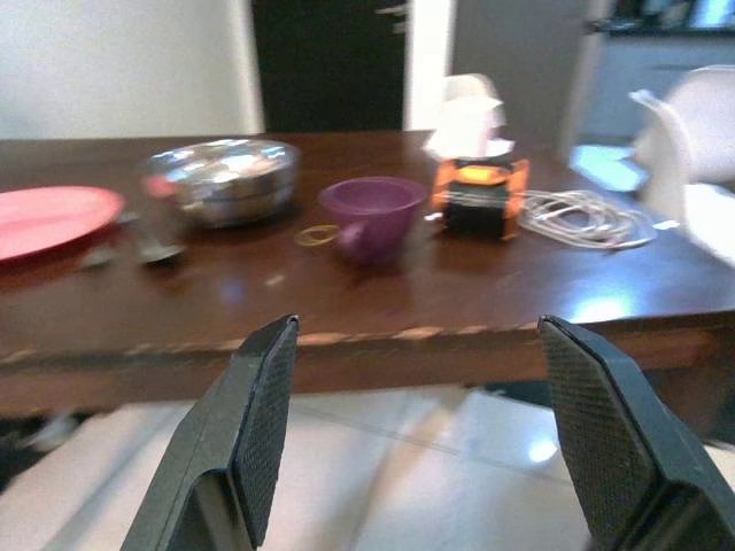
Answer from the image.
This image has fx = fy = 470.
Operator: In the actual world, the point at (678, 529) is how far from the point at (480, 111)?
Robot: 65.5 cm
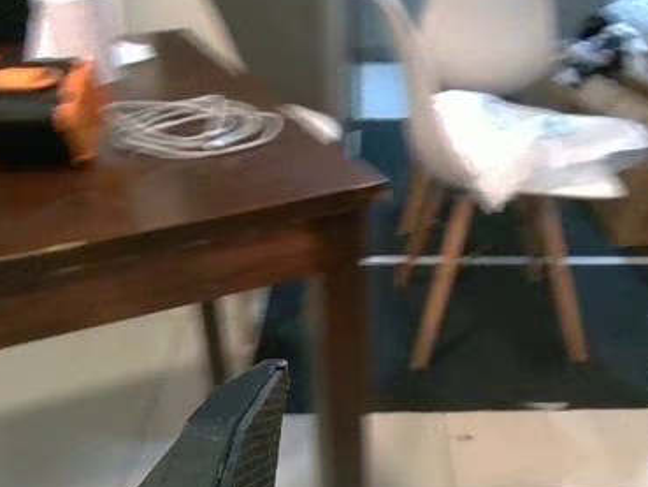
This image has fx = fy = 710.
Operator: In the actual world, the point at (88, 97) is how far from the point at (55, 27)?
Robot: 22.5 cm
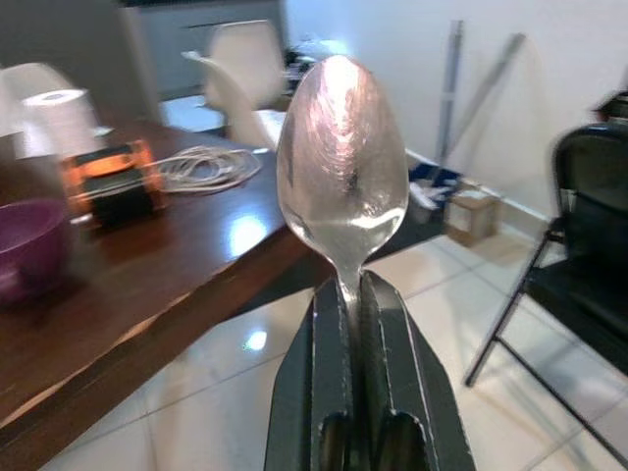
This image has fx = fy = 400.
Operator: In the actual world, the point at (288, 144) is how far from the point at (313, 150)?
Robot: 0.9 cm
